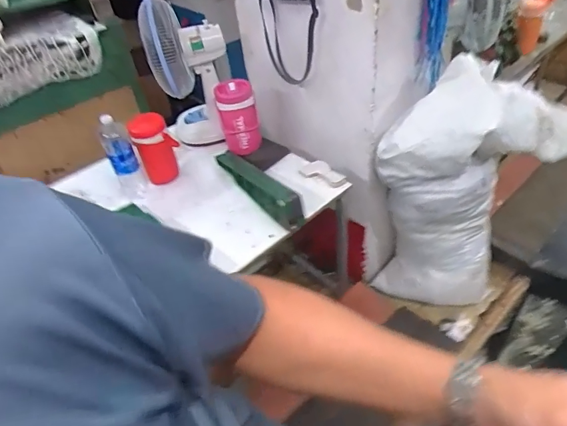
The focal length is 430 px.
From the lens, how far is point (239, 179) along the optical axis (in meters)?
1.489

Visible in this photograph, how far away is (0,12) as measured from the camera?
198.9cm

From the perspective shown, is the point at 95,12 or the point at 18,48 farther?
the point at 95,12

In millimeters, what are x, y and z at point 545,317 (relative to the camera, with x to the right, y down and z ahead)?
(439, 174, 703)

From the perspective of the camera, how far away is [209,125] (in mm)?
1757

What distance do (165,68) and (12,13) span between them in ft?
3.314

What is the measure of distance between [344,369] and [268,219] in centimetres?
95.6

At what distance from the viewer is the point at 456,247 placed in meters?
1.700

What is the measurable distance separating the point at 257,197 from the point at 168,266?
1122 mm

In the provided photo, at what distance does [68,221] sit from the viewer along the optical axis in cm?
20.6

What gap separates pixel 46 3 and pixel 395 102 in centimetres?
181.3

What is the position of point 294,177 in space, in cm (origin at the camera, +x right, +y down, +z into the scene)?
(4.0, -12.4, 147.8)

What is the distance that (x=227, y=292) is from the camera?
336 mm

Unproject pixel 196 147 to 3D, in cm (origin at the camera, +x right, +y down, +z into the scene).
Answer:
(-34.3, -26.4, 170.8)

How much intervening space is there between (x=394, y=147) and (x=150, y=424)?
1.232m

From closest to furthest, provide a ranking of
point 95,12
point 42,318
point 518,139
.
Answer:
point 42,318 → point 518,139 → point 95,12

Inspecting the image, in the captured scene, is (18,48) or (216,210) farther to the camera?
(18,48)

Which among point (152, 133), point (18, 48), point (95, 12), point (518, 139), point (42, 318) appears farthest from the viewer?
point (95, 12)

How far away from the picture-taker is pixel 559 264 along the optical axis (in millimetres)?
803

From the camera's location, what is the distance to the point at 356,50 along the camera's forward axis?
1.358m

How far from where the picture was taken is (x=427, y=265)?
1.827m

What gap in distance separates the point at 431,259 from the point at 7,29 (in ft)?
7.254

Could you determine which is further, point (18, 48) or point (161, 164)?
point (18, 48)
